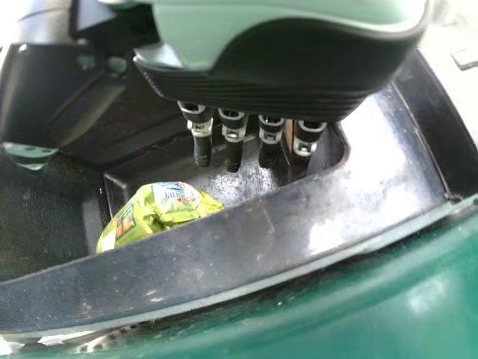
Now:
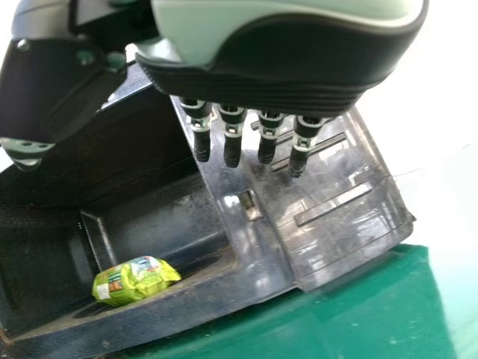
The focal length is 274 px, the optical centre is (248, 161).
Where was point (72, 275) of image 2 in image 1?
[80, 243]
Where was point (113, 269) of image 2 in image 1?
[127, 206]
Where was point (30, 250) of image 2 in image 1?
[30, 198]
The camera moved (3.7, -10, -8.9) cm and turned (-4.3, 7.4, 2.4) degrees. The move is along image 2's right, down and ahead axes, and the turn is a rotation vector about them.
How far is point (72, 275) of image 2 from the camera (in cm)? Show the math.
In image 1: (80, 243)
Lens distortion: too large to triangulate
Estimated depth ≈ 40.0 cm
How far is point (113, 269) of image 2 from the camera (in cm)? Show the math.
In image 1: (127, 206)
Lens distortion: too large to triangulate
Estimated depth ≈ 28.0 cm
